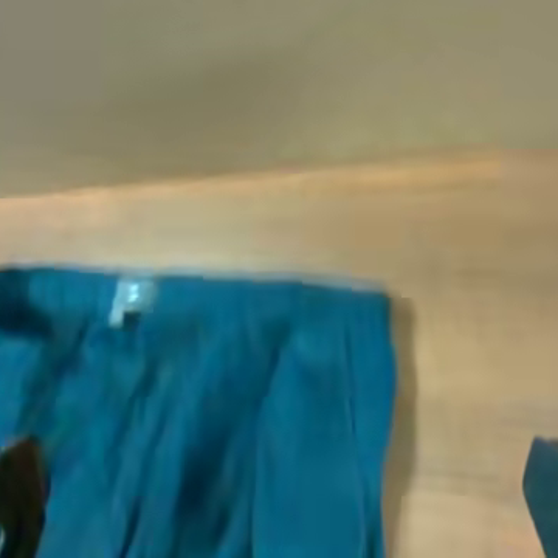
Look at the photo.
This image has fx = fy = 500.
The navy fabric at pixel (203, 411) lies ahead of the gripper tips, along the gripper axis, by twenty-one centimetres.
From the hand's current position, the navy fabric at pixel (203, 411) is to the left.
